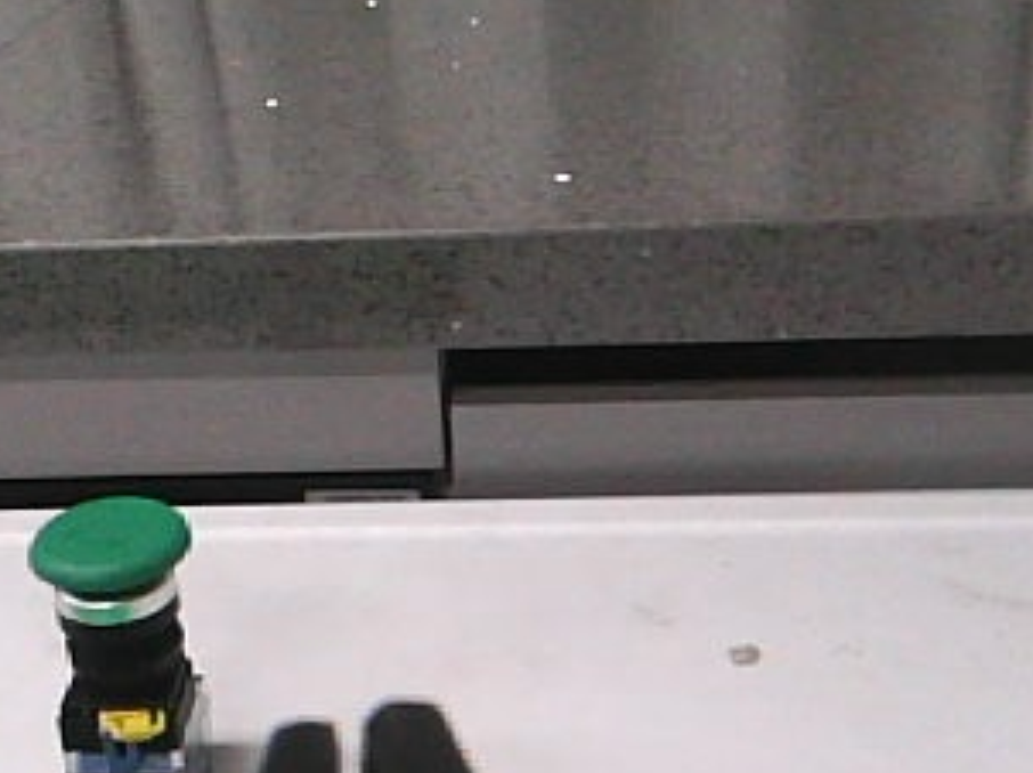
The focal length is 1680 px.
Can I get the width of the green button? 37 mm
